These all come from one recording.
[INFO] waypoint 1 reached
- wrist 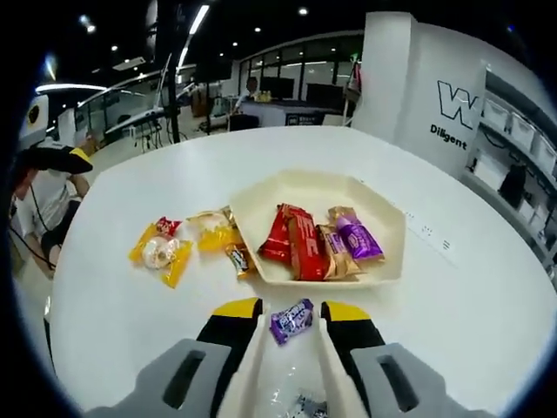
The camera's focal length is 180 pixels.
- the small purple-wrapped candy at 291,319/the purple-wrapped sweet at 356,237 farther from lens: purple-wrapped sweet
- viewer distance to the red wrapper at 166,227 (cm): 19
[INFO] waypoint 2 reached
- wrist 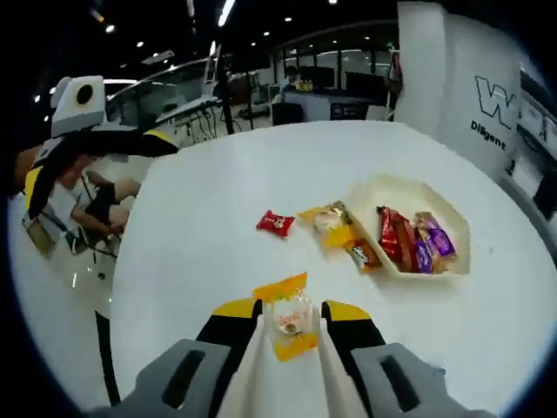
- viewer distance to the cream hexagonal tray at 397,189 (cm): 29
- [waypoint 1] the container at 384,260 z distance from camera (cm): 18
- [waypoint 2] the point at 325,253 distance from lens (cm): 21
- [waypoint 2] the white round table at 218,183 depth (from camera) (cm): 33
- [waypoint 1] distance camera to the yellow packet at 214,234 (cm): 18
